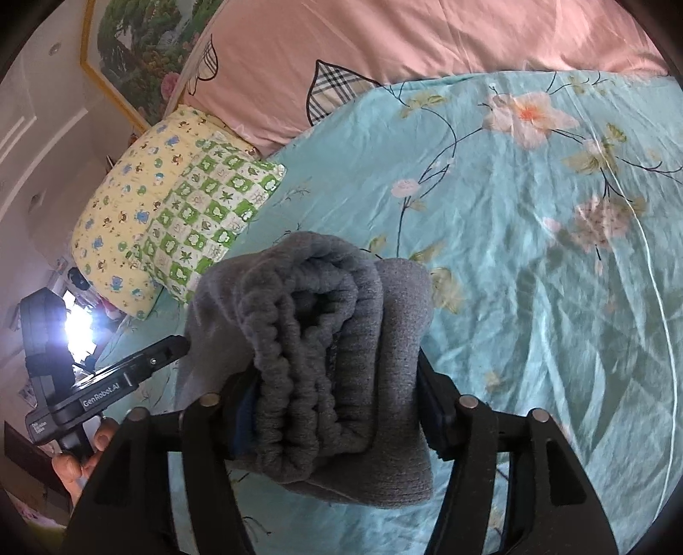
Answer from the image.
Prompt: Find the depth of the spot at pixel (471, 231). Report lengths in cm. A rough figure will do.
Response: 17cm

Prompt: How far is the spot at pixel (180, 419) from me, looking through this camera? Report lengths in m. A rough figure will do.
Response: 0.06m

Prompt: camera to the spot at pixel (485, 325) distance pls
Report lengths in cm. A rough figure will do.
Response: 13cm

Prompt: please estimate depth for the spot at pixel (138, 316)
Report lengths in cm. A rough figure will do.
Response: 47cm

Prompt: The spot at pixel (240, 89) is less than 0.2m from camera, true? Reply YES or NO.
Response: NO

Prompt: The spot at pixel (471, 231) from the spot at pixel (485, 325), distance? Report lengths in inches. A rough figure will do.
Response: 3in

